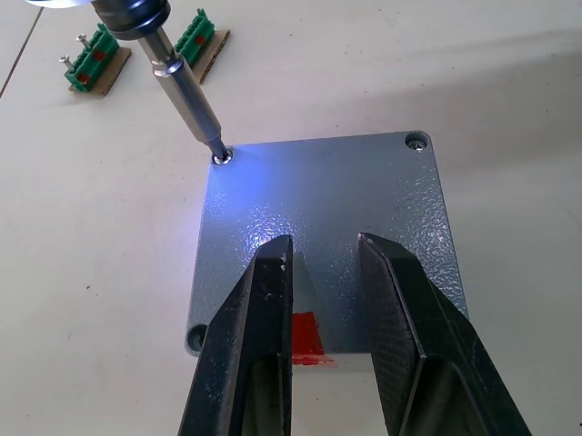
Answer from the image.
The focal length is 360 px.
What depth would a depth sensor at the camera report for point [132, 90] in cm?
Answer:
25.2 centimetres
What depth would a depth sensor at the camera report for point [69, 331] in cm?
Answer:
17.4 centimetres
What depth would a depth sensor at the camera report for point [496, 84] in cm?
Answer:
20.9 centimetres
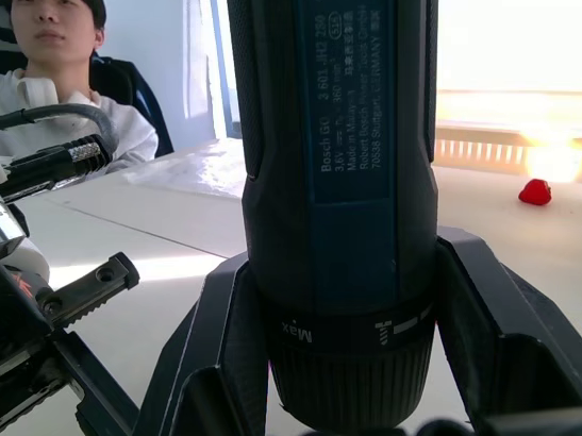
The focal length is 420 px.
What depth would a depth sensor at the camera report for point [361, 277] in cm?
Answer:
7.0 centimetres
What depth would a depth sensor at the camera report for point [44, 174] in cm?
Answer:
14.8 centimetres
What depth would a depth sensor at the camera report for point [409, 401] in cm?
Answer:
8.8 centimetres
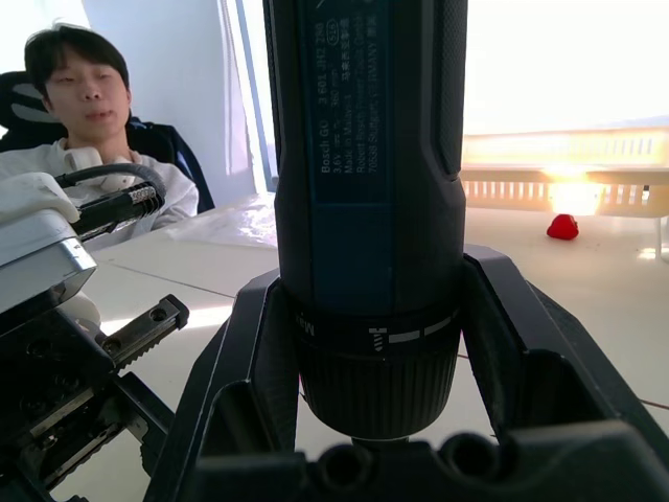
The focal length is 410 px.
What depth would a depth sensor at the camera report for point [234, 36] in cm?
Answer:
99.8 centimetres
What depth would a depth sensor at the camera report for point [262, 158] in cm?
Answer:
109.6 centimetres
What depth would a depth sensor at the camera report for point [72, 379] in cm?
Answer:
12.8 centimetres
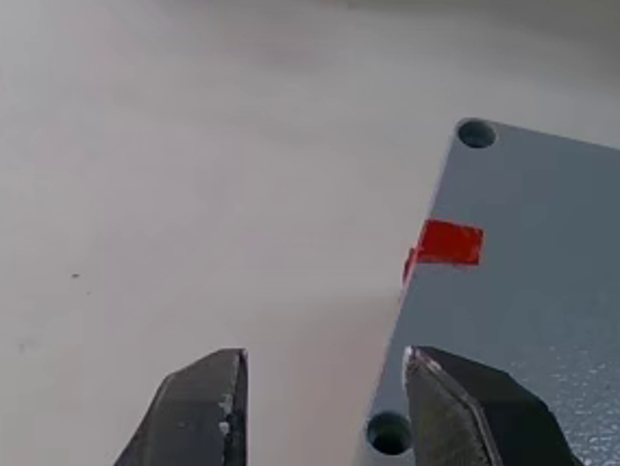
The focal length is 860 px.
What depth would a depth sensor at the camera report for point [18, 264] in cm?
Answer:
22.4 centimetres
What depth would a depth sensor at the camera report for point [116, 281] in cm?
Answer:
22.2 centimetres
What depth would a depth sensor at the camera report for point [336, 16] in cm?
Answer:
29.0 centimetres
